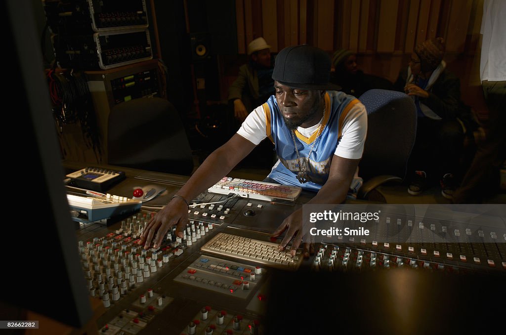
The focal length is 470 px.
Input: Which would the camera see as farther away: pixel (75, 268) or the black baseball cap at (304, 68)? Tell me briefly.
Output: The black baseball cap at (304, 68) is farther.
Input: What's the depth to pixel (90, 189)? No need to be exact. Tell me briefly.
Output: The depth is 178cm.
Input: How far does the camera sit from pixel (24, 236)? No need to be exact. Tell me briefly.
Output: Maybe 77cm.
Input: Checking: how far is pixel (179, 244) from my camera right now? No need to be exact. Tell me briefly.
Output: About 142cm from the camera.
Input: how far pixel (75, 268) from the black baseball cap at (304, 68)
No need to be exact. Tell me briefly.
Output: About 113cm apart.
